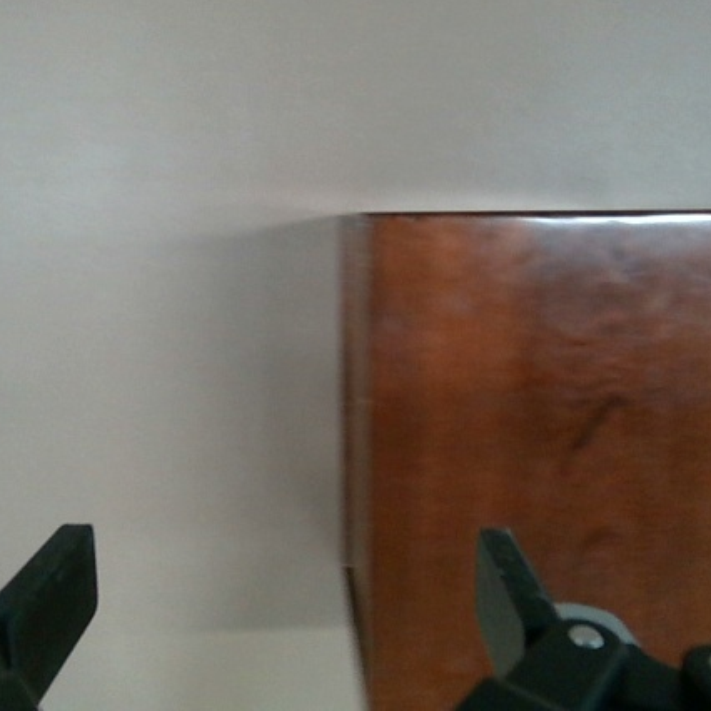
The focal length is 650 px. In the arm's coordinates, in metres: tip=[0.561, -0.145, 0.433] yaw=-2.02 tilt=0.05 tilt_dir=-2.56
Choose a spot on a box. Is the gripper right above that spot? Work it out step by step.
Box: pixel (564, 446)
Where the gripper would land: (294, 330)
Error right in the image ~ 0.171 m
Error up in the image ~ -0.050 m
Image right, in the arm's axes = (cos(yaw), sin(yaw)) = (cos(-2.02), sin(-2.02)) = (-0.434, -0.901)
Image up, in the arm's axes = (-sin(yaw), cos(yaw)) = (0.901, -0.434)
Move = error right * image right + error up * image up = 0.171 * (-0.434, -0.901) + (-0.050) * (0.901, -0.434) = (-0.119, -0.132) m
Goal = tip + move = (0.561, -0.145) + (-0.119, -0.132) = (0.442, -0.277) m
Length of the move = sqrt((-0.119)**2 + (-0.132)**2) = 0.178 m
Lined up (within 0.02 m)? 0.178 >= 0.02, so no
